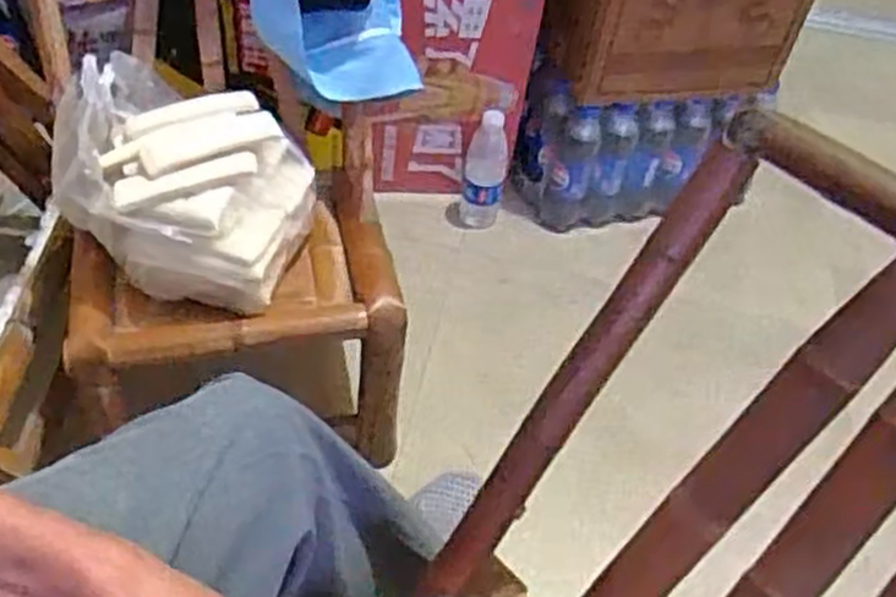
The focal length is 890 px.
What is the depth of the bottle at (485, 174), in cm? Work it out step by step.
Opposite edges: (496, 107), (474, 228)
Real size ≈ 19.6 cm
Size in pixels = sqrt((496 - 474)^2 + (228 - 107)^2) = 123 px
Distance from the camera = focal length * real size / size in pixels = 890 * 19.6 / 123 = 141.8 cm
